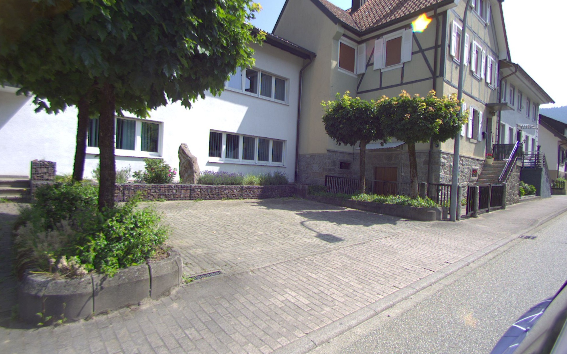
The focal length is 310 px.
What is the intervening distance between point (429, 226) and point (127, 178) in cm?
888

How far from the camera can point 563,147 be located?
97.3 ft

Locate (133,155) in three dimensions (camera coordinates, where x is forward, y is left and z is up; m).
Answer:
(9.93, 4.93, 0.68)

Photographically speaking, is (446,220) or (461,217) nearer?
(446,220)

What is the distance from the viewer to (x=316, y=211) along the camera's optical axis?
9.27m

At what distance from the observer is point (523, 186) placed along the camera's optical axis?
17.7 m

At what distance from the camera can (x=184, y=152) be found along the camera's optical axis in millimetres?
10406

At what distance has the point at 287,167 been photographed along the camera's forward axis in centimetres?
1475

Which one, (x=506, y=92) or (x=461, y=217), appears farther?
(x=506, y=92)

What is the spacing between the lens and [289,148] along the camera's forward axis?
1480 cm

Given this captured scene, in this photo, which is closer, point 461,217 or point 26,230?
point 26,230

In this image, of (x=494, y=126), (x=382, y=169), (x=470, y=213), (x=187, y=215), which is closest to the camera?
(x=187, y=215)

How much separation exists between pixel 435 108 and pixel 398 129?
108 centimetres

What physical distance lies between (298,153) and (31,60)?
12672 mm

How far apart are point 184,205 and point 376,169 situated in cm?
900

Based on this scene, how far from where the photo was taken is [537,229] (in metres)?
8.92

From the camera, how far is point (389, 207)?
9.61 metres

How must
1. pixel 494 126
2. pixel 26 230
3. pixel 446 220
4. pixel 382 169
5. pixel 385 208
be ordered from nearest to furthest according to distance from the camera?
pixel 26 230
pixel 446 220
pixel 385 208
pixel 382 169
pixel 494 126

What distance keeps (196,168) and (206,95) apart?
657cm

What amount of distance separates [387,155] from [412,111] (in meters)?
5.22

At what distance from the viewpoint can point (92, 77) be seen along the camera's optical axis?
2554 mm

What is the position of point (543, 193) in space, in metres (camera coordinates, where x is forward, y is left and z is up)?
(18.74, -15.56, -0.94)

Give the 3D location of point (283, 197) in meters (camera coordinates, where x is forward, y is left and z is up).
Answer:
(12.29, 0.01, -0.78)
